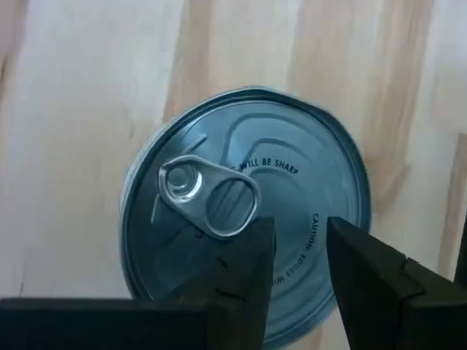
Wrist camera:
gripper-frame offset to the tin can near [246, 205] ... left 1.8cm; up 0.8cm; forward 0.2cm
